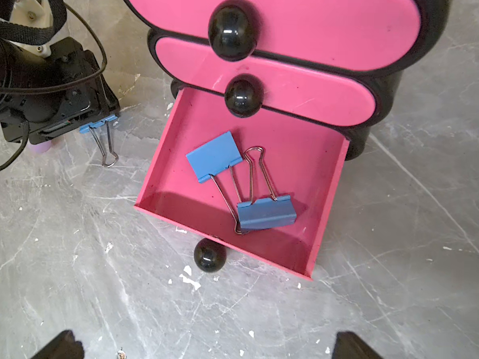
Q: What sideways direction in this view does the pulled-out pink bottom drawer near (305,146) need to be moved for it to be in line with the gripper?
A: left
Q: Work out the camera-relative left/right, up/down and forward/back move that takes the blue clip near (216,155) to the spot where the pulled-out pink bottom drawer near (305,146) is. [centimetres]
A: 8.9 right, then 0.7 up, then 0.5 back
